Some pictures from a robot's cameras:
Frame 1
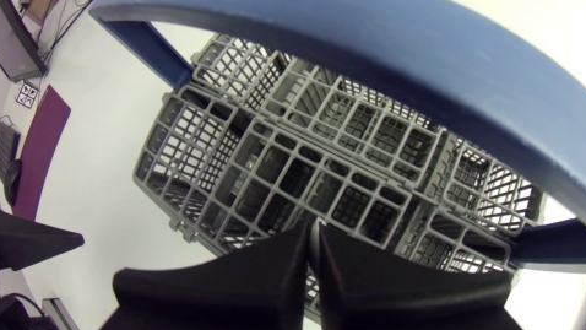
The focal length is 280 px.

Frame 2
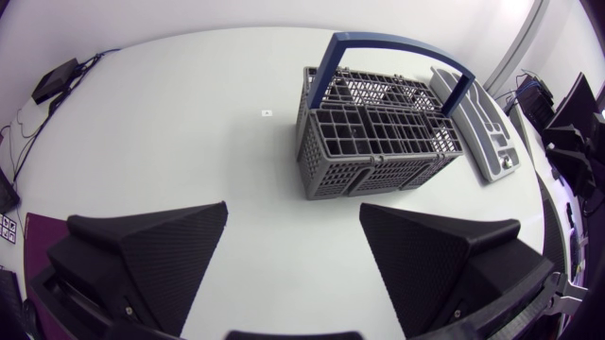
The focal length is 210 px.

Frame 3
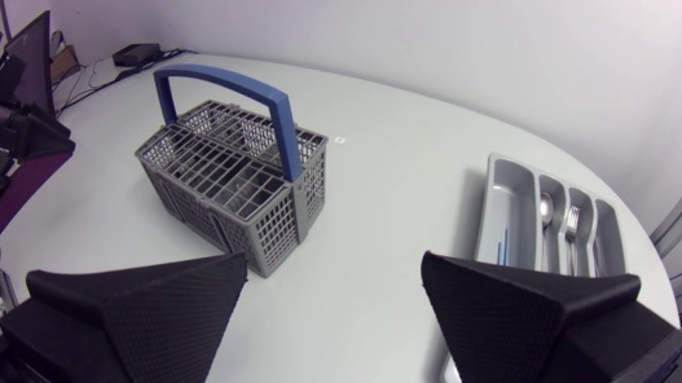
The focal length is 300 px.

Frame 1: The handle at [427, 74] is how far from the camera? 0.027 metres
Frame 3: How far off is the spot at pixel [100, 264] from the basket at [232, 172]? 0.279 metres
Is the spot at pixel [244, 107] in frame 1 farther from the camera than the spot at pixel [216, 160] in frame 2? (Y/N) N
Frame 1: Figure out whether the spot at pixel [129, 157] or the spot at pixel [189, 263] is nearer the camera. the spot at pixel [189, 263]
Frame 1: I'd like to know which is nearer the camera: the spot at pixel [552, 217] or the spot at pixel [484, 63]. the spot at pixel [484, 63]
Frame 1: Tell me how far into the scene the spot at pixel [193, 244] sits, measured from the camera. 0.271 metres
